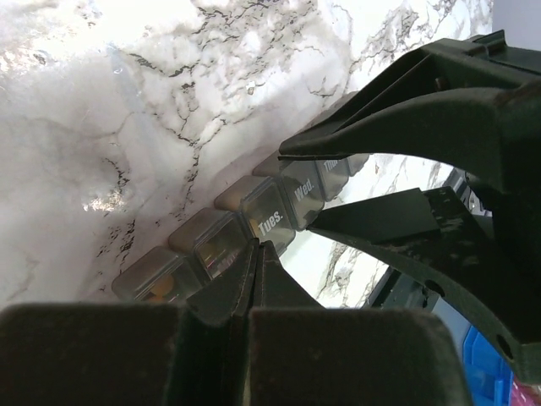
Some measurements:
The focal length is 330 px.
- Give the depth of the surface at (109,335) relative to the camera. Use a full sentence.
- The surface at (109,335) is at a depth of 1.2 inches.
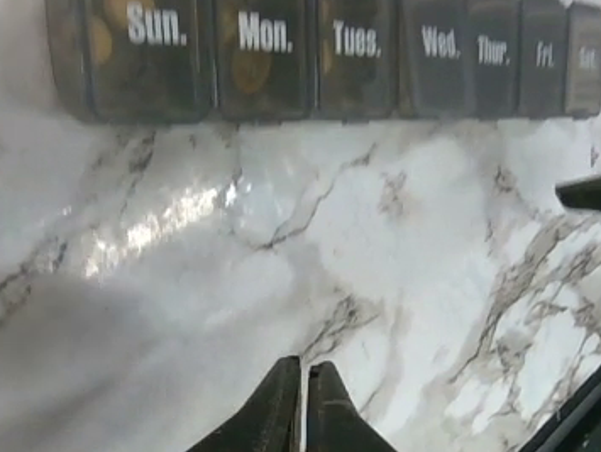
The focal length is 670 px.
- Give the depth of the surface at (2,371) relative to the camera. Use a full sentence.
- The surface at (2,371) is at a depth of 5.8 inches.
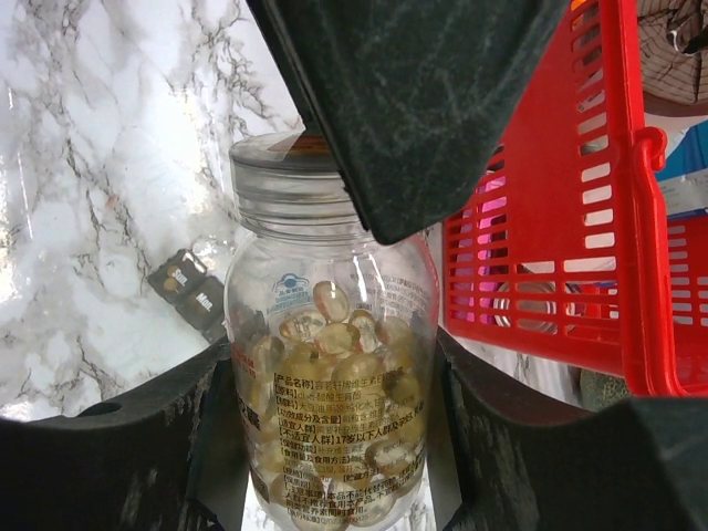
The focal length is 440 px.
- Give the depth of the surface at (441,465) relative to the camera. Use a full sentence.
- The surface at (441,465) is at a depth of 4.0 inches.
